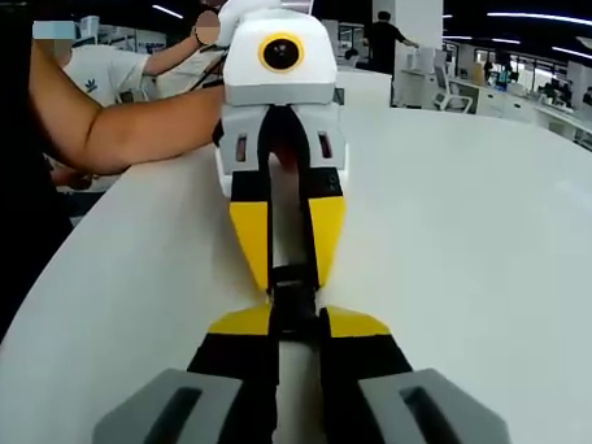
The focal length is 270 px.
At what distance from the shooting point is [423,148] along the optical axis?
1.172 feet

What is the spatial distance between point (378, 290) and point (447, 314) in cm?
4.4

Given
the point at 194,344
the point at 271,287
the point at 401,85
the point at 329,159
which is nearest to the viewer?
the point at 194,344

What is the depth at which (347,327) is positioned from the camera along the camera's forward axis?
0.312 ft

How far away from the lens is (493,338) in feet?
0.365

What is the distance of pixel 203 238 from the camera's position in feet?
0.640

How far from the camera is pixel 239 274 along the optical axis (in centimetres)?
16.5

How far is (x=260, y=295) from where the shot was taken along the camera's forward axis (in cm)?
15.1

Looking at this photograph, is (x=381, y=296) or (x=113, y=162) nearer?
(x=381, y=296)

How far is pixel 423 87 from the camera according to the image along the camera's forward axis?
11.025 ft

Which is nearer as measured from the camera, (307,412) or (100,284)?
(307,412)

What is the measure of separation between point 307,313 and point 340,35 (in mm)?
6249

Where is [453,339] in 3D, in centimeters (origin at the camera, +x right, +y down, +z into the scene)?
(8.1, 6.4, 11.7)

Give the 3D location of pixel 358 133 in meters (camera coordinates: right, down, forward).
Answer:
(0.100, -0.139, 0.410)

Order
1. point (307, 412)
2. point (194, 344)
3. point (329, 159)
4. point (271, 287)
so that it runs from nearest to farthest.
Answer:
point (307, 412)
point (194, 344)
point (271, 287)
point (329, 159)

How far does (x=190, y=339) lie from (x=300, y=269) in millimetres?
71

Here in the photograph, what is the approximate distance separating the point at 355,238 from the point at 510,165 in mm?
315

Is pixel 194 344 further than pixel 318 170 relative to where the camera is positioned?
No

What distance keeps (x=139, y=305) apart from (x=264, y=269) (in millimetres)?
80

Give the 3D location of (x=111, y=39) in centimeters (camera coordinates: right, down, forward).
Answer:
(-399.5, -369.2, 383.4)

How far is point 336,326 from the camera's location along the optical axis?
97mm

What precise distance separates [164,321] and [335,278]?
10.2 cm

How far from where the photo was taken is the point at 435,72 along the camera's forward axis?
274.9 centimetres
